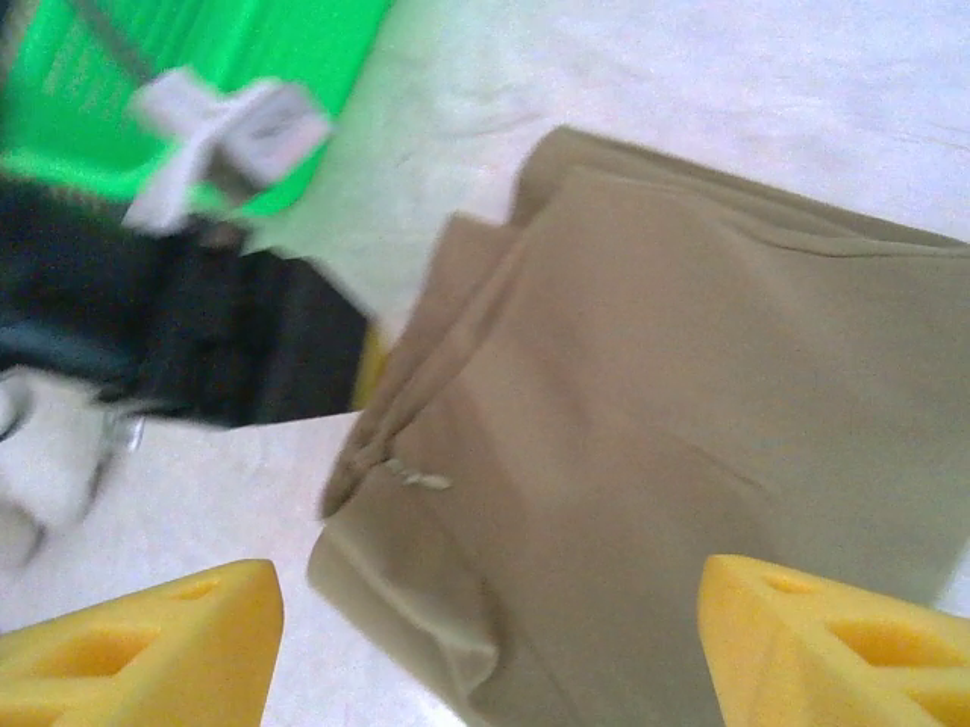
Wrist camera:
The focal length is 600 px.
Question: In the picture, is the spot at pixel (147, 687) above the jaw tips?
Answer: No

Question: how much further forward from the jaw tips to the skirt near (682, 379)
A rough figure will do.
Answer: 6 inches

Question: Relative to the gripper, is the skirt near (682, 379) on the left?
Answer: No

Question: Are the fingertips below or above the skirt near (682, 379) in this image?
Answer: Below

